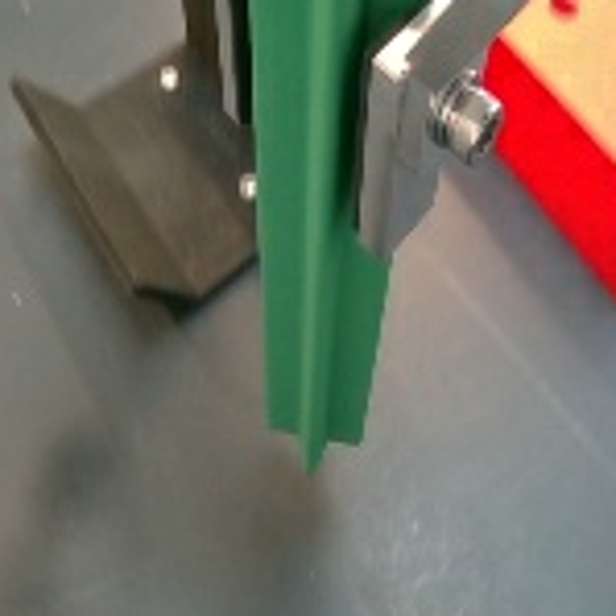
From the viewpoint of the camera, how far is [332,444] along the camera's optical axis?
272 millimetres

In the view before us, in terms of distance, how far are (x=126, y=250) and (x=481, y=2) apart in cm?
20.1

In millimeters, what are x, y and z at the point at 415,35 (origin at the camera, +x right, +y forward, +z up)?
(19, 110, 35)

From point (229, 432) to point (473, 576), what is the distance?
106 millimetres

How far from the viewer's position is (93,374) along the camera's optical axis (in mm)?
284

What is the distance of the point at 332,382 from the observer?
20.0 centimetres

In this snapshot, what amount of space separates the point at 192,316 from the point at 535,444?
156 mm

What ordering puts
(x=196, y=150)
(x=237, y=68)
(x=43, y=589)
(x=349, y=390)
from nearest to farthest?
1. (x=237, y=68)
2. (x=349, y=390)
3. (x=43, y=589)
4. (x=196, y=150)

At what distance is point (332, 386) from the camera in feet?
0.663

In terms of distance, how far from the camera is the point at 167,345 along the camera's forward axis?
291mm

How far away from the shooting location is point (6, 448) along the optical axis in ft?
0.880

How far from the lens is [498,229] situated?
32.2 cm

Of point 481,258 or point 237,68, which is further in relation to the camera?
point 481,258

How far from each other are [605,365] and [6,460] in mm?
261

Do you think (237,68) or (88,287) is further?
(88,287)

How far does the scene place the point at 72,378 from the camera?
0.282 m

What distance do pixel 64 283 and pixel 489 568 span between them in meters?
0.210

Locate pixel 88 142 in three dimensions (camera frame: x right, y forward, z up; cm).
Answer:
(-11.1, 32.2, 6.3)

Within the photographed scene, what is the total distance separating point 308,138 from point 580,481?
0.189 m

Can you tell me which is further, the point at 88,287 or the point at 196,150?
the point at 196,150

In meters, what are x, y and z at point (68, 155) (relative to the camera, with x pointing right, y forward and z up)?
(-0.111, 0.294, 0.053)

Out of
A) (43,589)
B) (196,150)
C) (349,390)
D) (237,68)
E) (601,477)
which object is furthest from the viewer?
(196,150)

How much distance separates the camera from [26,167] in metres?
0.334
